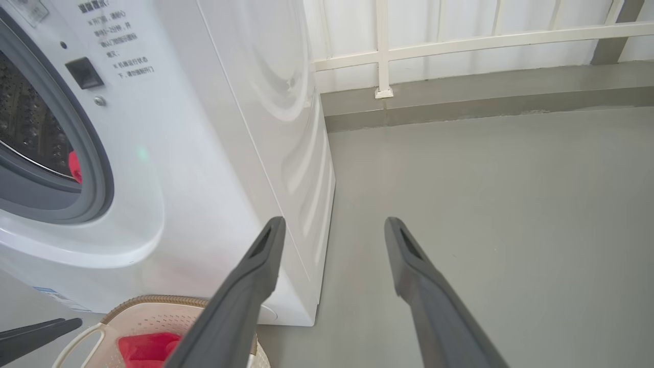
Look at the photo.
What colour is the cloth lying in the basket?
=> Red
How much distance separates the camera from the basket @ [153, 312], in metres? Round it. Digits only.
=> 0.44
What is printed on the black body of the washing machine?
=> The washing machine's body is white, not black, and it has dark printed characters on its front.
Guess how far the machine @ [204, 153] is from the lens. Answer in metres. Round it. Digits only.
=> 0.21
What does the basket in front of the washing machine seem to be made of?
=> The basket seems to be made of plastic.
